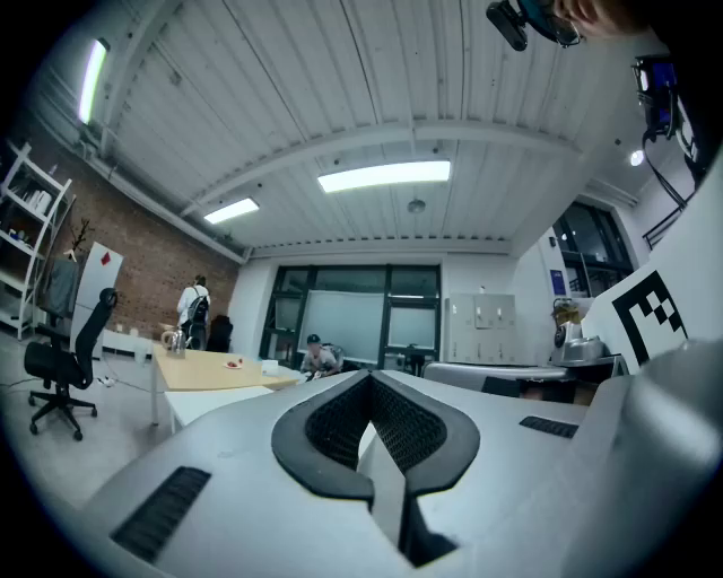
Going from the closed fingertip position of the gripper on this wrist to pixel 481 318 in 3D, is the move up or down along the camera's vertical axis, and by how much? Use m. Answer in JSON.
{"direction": "down", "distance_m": 0.333}

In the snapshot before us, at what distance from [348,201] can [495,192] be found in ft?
5.99

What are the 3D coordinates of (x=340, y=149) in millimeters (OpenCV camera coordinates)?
(-211, -1190, 1233)

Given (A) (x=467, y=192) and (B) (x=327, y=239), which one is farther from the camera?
(B) (x=327, y=239)

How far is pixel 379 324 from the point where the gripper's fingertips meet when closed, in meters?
2.81

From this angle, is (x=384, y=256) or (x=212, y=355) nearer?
(x=212, y=355)

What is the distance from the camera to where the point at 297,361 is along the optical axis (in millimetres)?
2927

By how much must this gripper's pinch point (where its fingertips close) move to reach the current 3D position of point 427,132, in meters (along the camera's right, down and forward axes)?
(0.474, -1.249, 0.897)

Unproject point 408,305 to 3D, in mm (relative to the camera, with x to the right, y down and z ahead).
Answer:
(738, 312, 2854)

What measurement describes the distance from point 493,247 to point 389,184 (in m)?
1.98

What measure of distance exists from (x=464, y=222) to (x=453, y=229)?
21.5 cm

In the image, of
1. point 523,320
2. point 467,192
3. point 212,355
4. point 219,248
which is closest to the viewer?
point 212,355

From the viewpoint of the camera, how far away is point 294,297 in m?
3.38

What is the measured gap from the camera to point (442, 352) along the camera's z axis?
91.45 inches

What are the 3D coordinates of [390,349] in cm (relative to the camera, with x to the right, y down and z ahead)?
(40.7, 101.0, 265.3)

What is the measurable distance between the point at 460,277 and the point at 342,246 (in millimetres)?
2059

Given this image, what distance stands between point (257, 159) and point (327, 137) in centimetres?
91.2

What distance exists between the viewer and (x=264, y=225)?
2.72 meters

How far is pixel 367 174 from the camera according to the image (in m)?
1.31

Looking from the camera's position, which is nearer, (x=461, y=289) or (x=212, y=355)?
(x=212, y=355)

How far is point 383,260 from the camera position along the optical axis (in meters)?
3.01

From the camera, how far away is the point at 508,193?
4.960 ft

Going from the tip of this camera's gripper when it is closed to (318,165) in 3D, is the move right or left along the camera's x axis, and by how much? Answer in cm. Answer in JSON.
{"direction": "left", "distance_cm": 52.0}

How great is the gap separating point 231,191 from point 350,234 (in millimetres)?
1989

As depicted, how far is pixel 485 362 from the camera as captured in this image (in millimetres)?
1658

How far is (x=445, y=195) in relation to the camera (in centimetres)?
179.9

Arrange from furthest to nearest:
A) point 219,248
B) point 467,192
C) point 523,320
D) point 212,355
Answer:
point 219,248 > point 523,320 > point 467,192 > point 212,355
